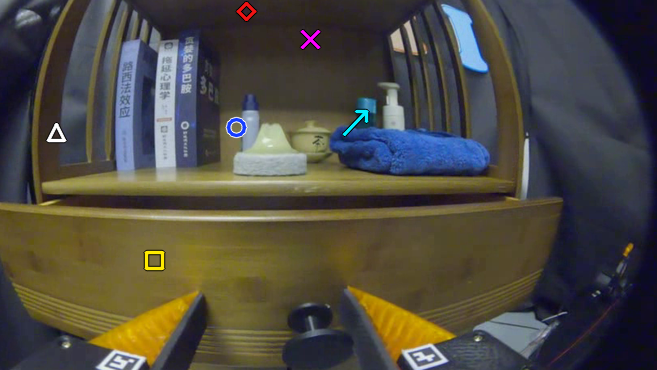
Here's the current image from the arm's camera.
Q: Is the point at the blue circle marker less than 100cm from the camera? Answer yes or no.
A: yes
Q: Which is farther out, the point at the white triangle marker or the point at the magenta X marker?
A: the point at the magenta X marker
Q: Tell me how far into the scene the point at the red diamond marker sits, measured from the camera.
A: 42.2cm
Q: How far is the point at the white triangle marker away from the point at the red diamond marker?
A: 45.6cm
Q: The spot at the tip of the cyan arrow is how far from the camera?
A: 49.9cm
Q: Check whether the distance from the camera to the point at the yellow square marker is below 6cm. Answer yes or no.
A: no
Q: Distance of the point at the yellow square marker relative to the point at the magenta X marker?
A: 60.6cm
